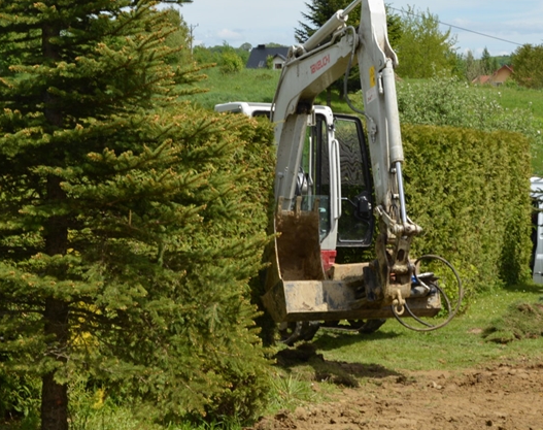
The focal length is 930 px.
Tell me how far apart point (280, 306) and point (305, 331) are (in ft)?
5.50

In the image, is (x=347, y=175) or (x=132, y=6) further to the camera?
(x=347, y=175)

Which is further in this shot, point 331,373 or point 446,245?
point 446,245

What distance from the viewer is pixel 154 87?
5806 mm

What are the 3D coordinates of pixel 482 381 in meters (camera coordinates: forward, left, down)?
(10.06, -2.32, 1.82)

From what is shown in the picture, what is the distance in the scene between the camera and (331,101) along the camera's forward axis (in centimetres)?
3750

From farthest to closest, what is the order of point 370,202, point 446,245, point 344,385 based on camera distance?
point 446,245 > point 370,202 > point 344,385

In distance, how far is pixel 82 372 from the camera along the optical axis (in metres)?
5.63

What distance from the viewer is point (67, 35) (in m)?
5.89

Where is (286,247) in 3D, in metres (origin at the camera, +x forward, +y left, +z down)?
(10.82, -0.18, 0.38)

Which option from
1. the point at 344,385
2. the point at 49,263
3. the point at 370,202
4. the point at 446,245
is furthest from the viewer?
the point at 446,245

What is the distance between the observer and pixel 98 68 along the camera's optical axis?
18.0 ft

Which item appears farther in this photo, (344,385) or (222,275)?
(344,385)

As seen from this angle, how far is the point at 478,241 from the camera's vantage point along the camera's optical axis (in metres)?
16.3

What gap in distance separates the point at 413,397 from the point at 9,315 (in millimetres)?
4789

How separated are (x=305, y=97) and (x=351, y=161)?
206 cm

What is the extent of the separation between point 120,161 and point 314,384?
474 centimetres

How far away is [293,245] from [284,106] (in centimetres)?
161

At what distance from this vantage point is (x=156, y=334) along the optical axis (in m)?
5.92

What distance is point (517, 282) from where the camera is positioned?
18523mm

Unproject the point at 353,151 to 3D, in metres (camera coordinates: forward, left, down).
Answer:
(12.54, -1.11, -0.86)

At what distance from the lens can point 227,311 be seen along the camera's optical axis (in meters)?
6.57

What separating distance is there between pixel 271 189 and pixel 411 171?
4.29 metres
